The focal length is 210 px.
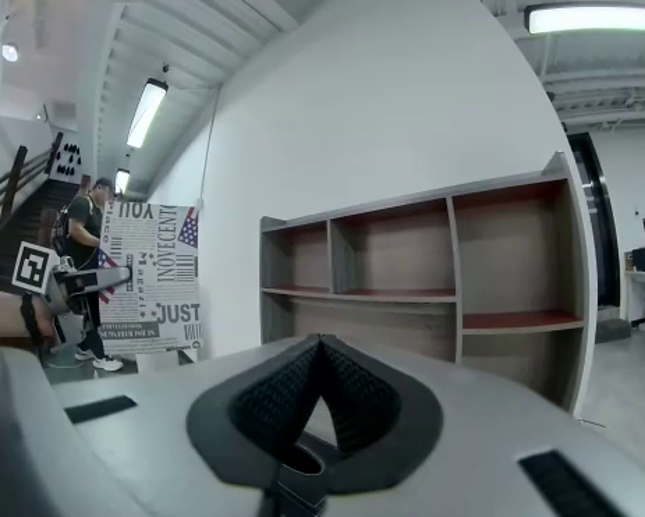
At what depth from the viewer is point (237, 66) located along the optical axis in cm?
141.7

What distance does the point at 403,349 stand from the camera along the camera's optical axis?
569 mm

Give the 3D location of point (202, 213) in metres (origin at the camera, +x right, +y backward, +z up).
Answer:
(-0.949, -1.505, 0.340)

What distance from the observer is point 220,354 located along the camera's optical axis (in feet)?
4.100

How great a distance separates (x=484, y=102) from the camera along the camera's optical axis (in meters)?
0.422

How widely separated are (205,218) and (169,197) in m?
1.494

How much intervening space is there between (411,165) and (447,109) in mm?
215

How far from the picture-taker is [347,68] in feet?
2.322

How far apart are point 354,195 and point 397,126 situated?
0.913 ft

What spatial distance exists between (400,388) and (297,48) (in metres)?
1.589

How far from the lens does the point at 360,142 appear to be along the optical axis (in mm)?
679

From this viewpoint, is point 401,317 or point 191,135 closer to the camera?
point 401,317

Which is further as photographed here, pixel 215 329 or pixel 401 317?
pixel 215 329

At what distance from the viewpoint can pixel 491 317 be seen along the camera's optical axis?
407 mm

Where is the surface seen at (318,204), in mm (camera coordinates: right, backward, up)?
(-16, -789, 209)

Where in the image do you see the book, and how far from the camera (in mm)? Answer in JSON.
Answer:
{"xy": [151, 276], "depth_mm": 283}

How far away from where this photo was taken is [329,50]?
2.523 ft

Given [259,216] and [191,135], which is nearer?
[259,216]
